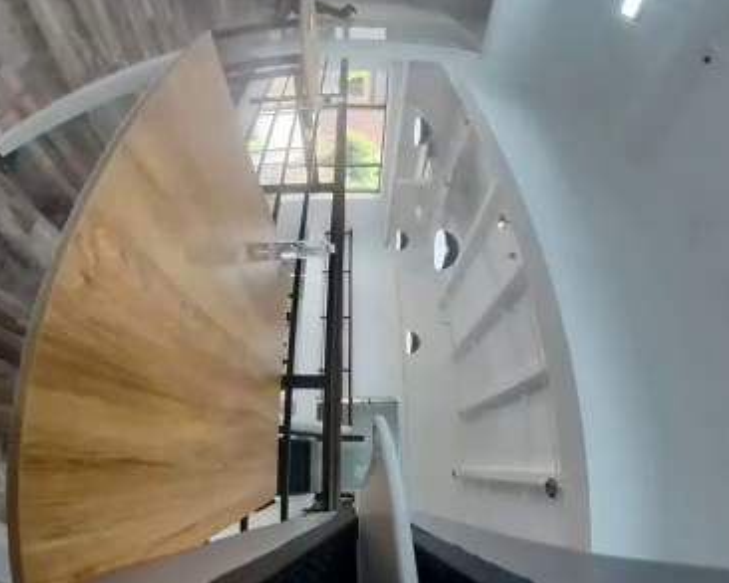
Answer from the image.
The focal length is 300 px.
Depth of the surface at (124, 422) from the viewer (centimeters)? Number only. 30.4
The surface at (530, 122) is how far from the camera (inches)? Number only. 97.2
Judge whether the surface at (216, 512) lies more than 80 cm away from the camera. Nope
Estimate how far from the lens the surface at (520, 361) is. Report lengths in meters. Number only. 3.737
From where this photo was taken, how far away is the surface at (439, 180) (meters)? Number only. 5.162
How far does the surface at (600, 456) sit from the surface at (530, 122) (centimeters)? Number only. 272.4
